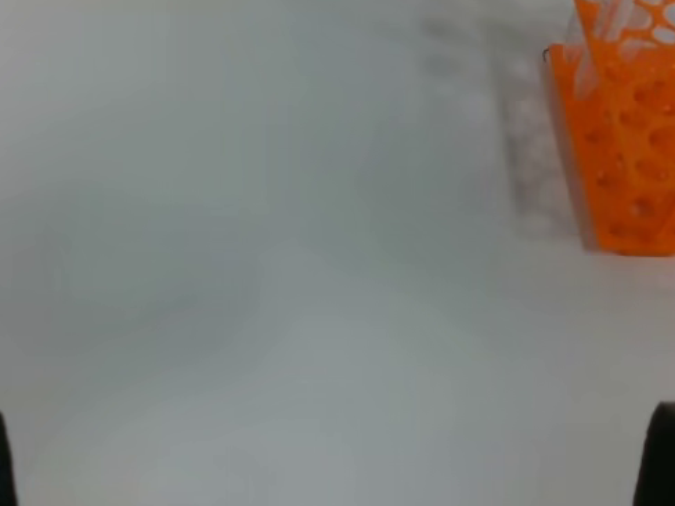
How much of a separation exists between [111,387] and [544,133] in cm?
29.9

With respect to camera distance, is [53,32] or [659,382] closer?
[659,382]

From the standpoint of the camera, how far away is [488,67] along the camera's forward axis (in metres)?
0.55

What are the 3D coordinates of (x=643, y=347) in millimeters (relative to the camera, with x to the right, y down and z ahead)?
(154, 48, 430)

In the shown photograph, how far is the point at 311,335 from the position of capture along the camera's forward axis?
0.42 meters

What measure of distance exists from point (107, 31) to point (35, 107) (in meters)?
0.08

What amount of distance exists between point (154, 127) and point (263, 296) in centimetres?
13.7

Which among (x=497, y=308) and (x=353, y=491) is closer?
(x=353, y=491)

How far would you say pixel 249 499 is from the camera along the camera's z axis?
36.3 cm

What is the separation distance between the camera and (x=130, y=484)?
0.36 metres

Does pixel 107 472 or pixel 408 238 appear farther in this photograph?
pixel 408 238

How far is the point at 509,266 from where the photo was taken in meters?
0.46

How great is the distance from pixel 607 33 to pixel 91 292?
32.6 cm

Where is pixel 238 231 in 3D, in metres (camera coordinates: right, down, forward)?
(-0.054, -0.012, 0.453)

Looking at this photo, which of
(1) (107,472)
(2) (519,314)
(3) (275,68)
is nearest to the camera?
(1) (107,472)

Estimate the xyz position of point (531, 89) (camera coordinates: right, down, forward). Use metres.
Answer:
(0.124, -0.105, 0.544)

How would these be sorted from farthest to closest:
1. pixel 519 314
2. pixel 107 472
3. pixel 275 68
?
1. pixel 275 68
2. pixel 519 314
3. pixel 107 472

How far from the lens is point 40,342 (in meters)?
0.40

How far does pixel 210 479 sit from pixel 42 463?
271 millimetres

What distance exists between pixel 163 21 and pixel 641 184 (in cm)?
31.7

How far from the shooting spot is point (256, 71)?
53.2cm

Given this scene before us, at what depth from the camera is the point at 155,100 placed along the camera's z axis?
509 millimetres

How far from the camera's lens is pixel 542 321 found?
0.43 m
